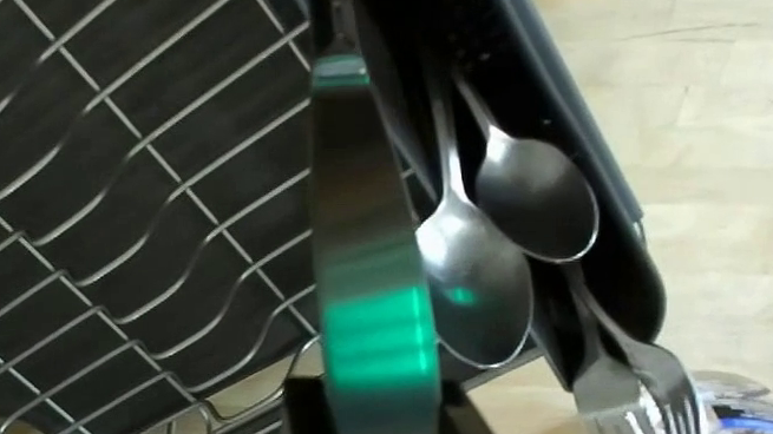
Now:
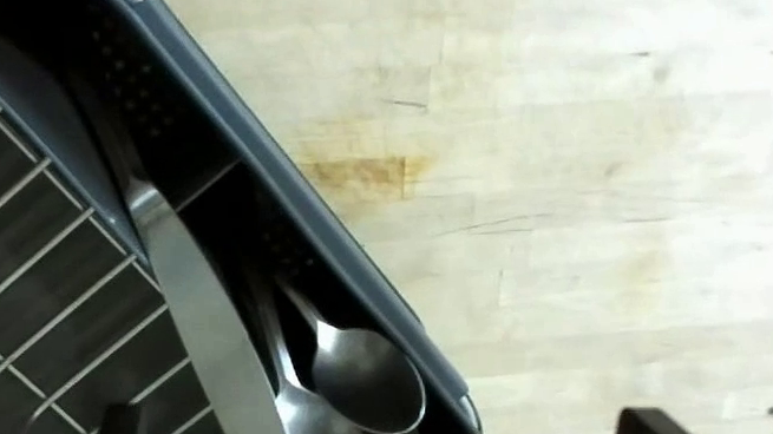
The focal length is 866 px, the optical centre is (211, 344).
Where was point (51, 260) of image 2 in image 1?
[202, 32]
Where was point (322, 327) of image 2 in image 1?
[494, 133]
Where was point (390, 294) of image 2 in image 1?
[580, 100]
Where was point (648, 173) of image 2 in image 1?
out of view
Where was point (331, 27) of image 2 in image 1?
out of view
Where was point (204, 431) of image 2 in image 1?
hidden
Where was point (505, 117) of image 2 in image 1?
out of view
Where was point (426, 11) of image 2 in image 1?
out of view
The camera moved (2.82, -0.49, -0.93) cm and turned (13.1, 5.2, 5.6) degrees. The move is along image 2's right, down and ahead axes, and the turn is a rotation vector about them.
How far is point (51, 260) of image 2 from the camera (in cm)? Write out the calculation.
Match in image 1: (202, 32)
Lens distortion: small
Corrected for the turn = (202, 32) rotated by (-13.1, -5.2, -5.6) degrees = (106, 247)
Parallax in x = 106 - 51 = 55 px
Pixels from centre = 106 - 211 = -105 px
Depth = (focal length × move right - pixels from centre × move ahead) / parallax = (866 × 2.82 - (-105) × (-0.93)) / 55 = (2442.12 - 97.65) / 55 = 2344.47 / 55 = 42.6 cm
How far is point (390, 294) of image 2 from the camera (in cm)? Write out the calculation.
Match in image 1: (580, 100)
Lens distortion: small
Corrected for the turn = (580, 100) rotated by (-13.1, -5.2, -5.6) degrees = (464, 280)
Parallax in x = 464 - 390 = 74 px
Pixels from centre = 464 - 211 = 253 px
Depth = (focal length × move right - pixels from centre × move ahead) / parallax = (866 × 2.82 - 253 × (-0.93)) / 74 = (2442.12 - (-235.29)) / 74 = 2677.41 / 74 = 36.2 cm
